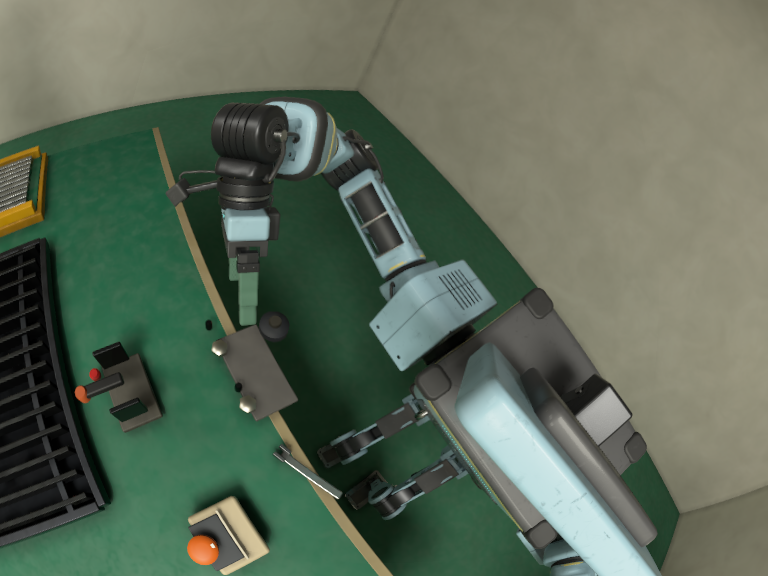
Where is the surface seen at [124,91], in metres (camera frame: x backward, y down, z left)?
(-1.952, -1.578, 2.084)

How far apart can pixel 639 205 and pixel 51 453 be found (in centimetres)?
291.4

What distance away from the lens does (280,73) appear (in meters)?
2.80

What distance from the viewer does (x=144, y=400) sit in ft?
1.75

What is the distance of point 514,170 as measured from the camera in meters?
2.56

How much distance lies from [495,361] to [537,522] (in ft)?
1.07

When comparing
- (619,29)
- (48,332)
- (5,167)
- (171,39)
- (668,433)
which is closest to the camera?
(48,332)

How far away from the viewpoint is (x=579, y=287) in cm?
244.5

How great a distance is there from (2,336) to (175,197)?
0.63 metres

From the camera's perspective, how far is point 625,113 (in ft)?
5.73

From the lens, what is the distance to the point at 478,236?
2.78 m

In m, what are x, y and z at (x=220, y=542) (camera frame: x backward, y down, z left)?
(-0.426, 0.420, 0.270)

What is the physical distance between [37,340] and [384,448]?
56.80 inches

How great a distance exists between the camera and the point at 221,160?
1.156ft

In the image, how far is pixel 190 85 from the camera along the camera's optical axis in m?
2.33

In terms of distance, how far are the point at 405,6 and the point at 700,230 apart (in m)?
3.21

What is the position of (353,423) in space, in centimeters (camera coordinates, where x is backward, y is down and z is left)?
(-155.1, 63.4, 14.3)

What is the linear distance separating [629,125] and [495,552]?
269.6cm

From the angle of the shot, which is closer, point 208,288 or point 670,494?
point 208,288

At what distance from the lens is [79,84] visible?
161.0cm

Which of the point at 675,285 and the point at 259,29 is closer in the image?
the point at 675,285

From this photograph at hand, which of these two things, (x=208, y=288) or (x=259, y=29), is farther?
(x=259, y=29)

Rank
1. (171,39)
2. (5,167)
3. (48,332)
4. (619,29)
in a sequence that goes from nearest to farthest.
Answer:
(48,332) → (5,167) → (619,29) → (171,39)
